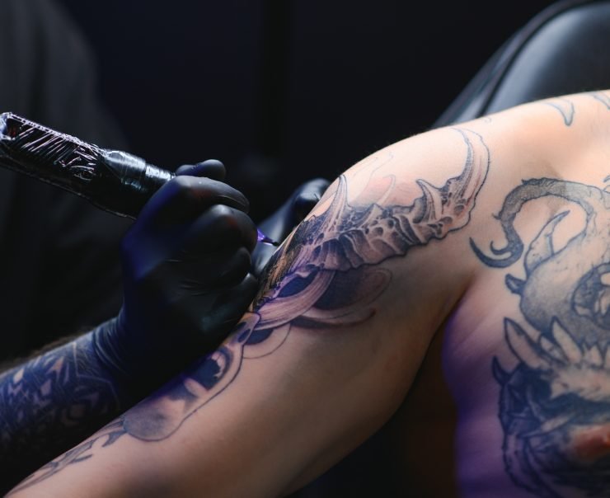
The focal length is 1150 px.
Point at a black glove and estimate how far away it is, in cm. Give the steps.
Position in the image: (180, 278)
Opposite edges: (133, 393), (223, 167)
Size in pixels = sqrt((223 - 133)**2 + (393 - 167)**2) = 243 px
Physical size ~ 15.0 cm
Depth = focal length * physical size / size in pixels = 1150 * 15.0 / 243 = 71.0 cm
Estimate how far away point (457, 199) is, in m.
0.686
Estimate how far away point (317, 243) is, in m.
0.690
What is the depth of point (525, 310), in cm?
66.4
